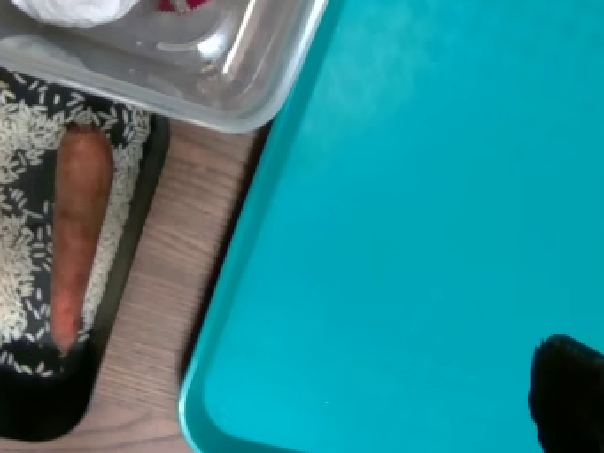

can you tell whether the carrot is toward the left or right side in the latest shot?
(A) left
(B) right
A
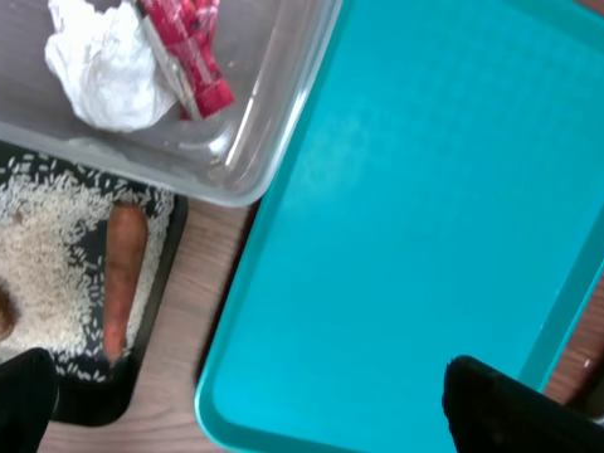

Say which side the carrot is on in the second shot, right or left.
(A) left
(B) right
A
